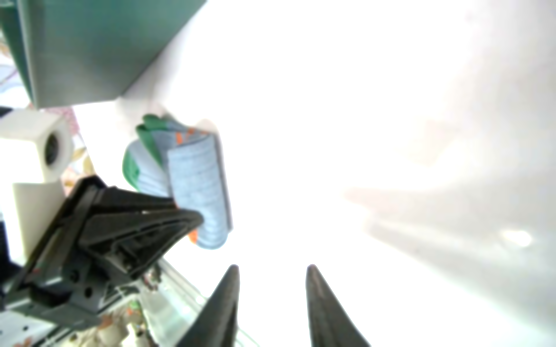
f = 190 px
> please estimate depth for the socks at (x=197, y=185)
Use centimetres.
15.0
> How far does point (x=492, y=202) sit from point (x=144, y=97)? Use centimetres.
28.7
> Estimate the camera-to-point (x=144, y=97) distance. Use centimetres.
22.5
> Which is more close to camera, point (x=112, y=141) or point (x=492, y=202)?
point (x=492, y=202)
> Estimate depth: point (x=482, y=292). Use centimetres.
7.9
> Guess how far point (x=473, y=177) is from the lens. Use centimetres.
7.1
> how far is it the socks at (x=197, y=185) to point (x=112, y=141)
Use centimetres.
33.7
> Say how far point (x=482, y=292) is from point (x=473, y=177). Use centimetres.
4.6
